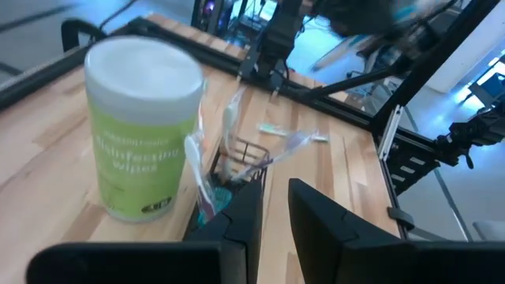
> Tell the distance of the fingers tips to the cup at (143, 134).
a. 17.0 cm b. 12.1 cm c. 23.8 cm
a
